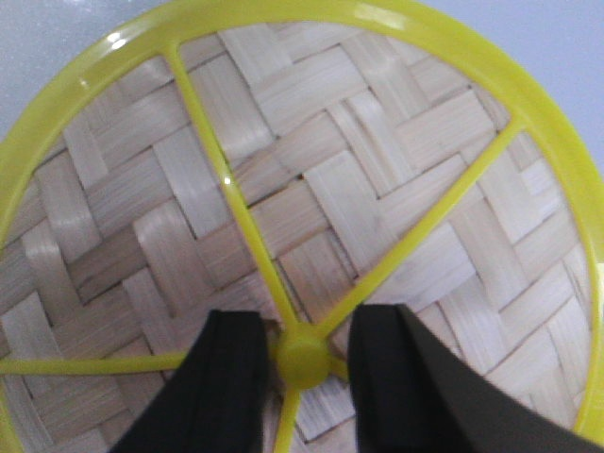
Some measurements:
If I'm looking through this camera, how far away is point (x=511, y=334), in millimeters? Return JSON.
Answer: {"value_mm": 142}
What distance is there between point (x=109, y=385) and point (x=477, y=425), in millimeters? Return JSON.
Answer: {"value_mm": 106}
From the camera, how far is point (x=96, y=57), in millimeters? Return JSON.
Answer: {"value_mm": 144}
how far is it point (x=187, y=192) to point (x=451, y=302)
I need it in millimeters. Return JSON.
Answer: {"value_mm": 83}
